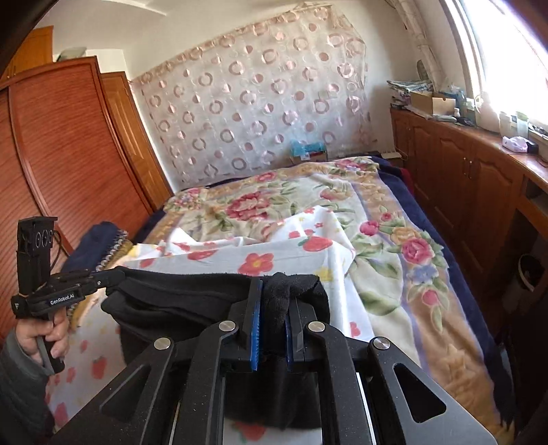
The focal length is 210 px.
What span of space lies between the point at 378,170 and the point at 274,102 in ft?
3.838

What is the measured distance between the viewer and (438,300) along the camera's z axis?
386mm

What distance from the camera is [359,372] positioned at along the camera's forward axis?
0.063 meters

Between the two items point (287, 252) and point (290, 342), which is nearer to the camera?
point (290, 342)

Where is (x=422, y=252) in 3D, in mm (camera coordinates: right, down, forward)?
(443, 58, 513)

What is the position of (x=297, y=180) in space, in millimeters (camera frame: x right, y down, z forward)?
(138, -299, 1173)

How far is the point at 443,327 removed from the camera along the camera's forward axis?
325 mm

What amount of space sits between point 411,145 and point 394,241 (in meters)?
1.207

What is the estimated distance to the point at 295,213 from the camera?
0.920 meters

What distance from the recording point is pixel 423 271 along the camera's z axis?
46.3cm

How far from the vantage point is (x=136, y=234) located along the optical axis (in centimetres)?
114.9

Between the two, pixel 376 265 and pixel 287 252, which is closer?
pixel 287 252

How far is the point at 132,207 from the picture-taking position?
45.73 inches

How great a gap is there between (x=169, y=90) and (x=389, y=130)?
2.180 metres

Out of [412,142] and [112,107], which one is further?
[412,142]

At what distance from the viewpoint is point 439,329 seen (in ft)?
1.073

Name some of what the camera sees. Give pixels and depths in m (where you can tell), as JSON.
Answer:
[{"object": "grey sleeve", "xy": [17, 380]}, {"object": "garment", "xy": [192, 301]}, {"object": "wooden counter", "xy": [480, 171]}, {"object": "floral blanket", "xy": [308, 205], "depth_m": 0.937}, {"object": "wooden wardrobe", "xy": [62, 154]}]

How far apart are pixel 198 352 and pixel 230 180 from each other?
1.471 meters
